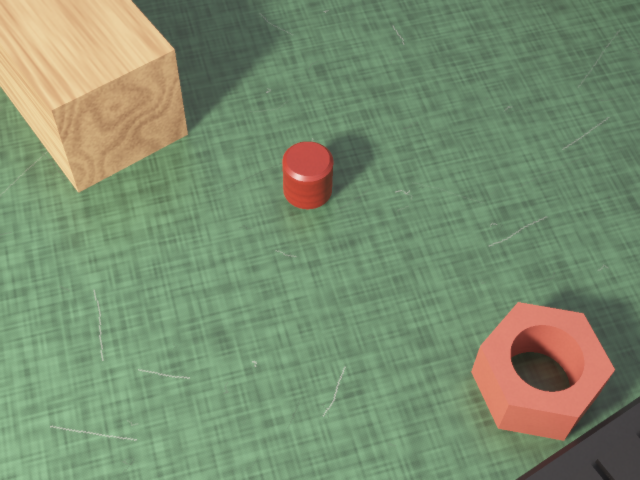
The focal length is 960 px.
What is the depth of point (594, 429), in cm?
31.2
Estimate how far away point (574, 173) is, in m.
0.385
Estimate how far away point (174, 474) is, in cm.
31.5
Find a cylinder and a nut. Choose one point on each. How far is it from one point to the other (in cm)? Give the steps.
Cylinder: pixel (307, 175), depth ≈ 35.6 cm
Nut: pixel (550, 341), depth ≈ 33.2 cm
Offset across the image ≈ 10.3 cm
Depth offset = 35.6 − 33.2 = 2.4 cm
Total distance = √(offset across the image² + depth offset²) = √(10.3² + 2.4²) = 10.6 cm
